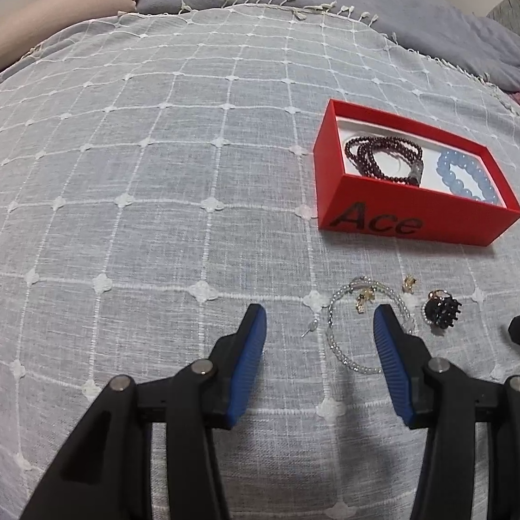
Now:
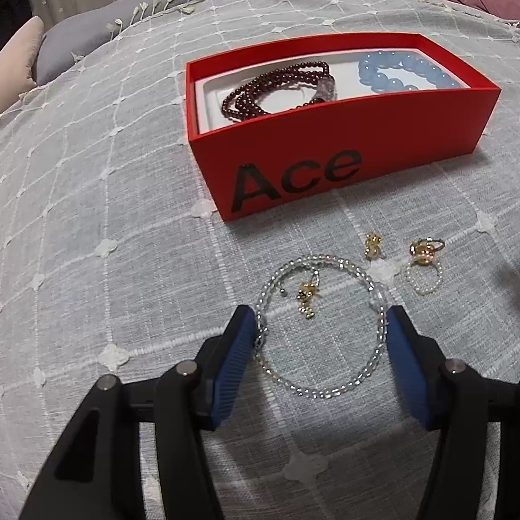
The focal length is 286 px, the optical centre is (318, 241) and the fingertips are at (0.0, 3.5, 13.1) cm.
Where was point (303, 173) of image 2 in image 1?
[385, 221]
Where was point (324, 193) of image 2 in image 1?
[388, 237]
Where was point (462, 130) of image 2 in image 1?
[487, 231]
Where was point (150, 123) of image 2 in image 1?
[264, 118]
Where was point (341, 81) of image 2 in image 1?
[426, 166]
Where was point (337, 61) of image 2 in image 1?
[426, 146]
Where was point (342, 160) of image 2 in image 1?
[410, 222]
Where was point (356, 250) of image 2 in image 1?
[398, 282]
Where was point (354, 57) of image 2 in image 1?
[438, 148]
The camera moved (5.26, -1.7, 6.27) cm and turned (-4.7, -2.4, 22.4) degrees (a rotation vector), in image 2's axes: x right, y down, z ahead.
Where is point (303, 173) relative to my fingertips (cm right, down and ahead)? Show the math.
In image 1: (385, 221)
Lens distortion: small
Corrected for the turn = (385, 221) rotated by (4.7, 2.4, -22.4) degrees = (381, 170)
Parallax in x = 381 - 303 = 78 px
Pixels from centre = 381 - 318 = 63 px
Depth = (focal length × move right - pixels from centre × move ahead) / parallax = (286 × 5.26 - 63 × 6.27) / 78 = (1504.36 - 395.01) / 78 = 1109.35 / 78 = 14.2 cm
Right of the camera ≈ -0.8 cm
Down from the camera ≈ -3.5 cm
Offset = (right, down, depth) - fingertips = (-0.8, -3.5, 14.2) - (0.0, 3.5, 13.1) = (-0.8, -7.0, 1.1) cm
If I closed now, would that point be between the fingertips? no
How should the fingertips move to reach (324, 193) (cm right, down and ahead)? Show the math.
In image 1: (388, 237)
Lens distortion: small
Corrected for the turn = (388, 237) rotated by (4.7, 2.4, -22.4) degrees = (390, 185)
Parallax in x = 390 - 324 = 66 px
Pixels from centre = 390 - 318 = 72 px
Depth = (focal length × move right - pixels from centre × move ahead) / parallax = (286 × 5.26 - 72 × 6.27) / 66 = (1504.36 - 451.44) / 66 = 1052.92 / 66 = 16.0 cm
Right of the camera = (x - centre x) × depth / focal length = (324 - 318) × 16.0 / 286 = 0.3 cm
Down from the camera = (y - centre y) × depth / focal length = (193 - 241) × 16.0 / 286 = -2.7 cm
Offset = (right, down, depth) - fingertips = (0.3, -2.7, 16.0) - (0.0, 3.5, 13.1) = (0.3, -6.2, 2.9) cm
If I closed now, would that point be between the fingertips? no
